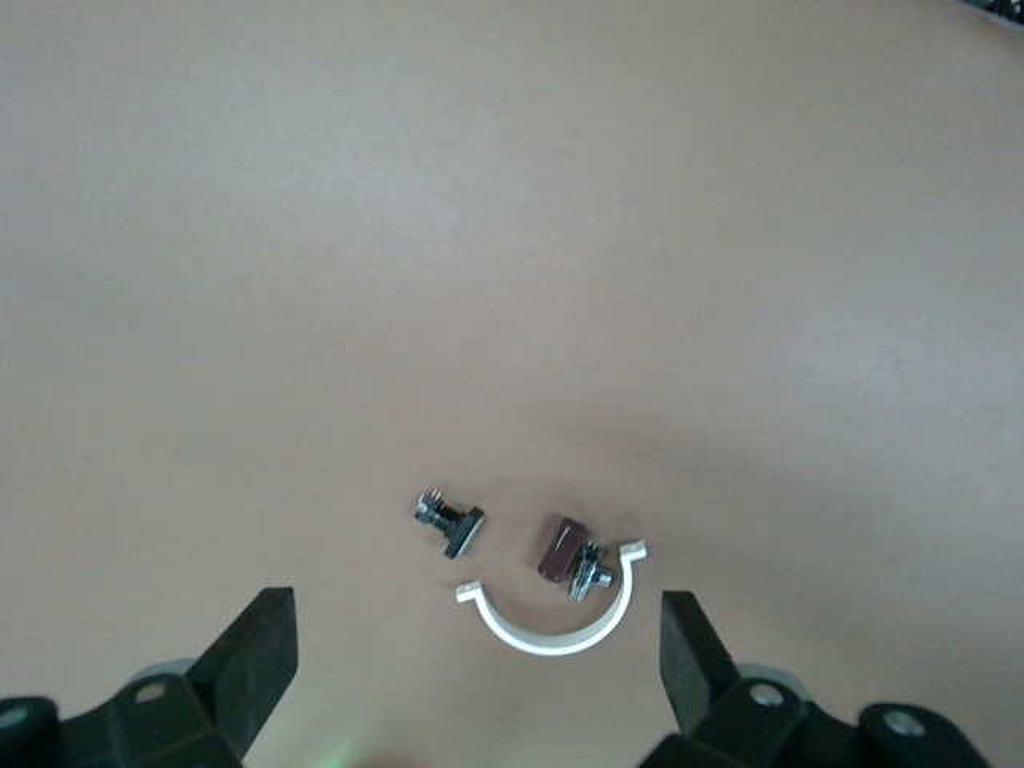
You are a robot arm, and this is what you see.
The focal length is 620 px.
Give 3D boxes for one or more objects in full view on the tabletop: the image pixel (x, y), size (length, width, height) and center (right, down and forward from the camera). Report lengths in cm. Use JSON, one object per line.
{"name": "black metal knob", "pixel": [460, 528], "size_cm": [6.7, 5.1, 2.4], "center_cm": [-6.8, 14.2, 63.1]}

